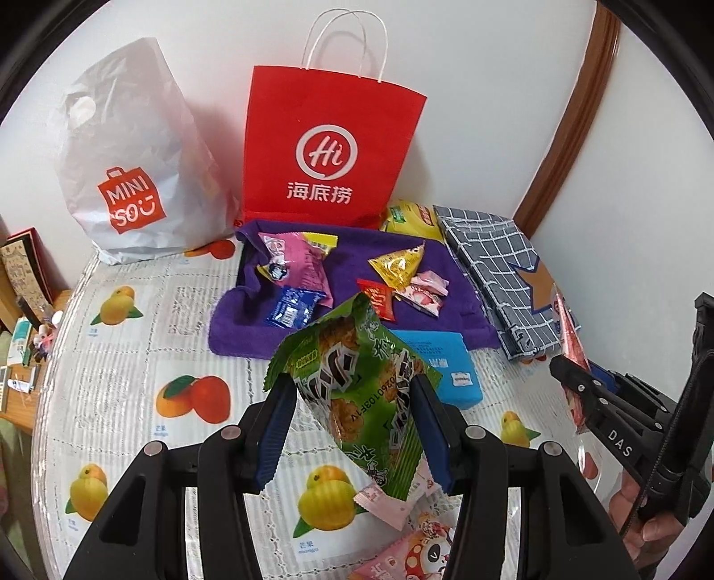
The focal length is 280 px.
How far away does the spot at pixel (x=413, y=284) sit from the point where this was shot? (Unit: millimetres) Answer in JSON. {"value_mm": 375}
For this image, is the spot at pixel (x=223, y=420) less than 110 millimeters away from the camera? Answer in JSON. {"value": false}
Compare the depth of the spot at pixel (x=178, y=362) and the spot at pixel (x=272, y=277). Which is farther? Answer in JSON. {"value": "spot at pixel (x=272, y=277)"}
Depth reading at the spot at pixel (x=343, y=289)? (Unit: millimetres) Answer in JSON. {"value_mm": 372}
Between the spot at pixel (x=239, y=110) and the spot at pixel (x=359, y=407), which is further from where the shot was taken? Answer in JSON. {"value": "spot at pixel (x=239, y=110)"}
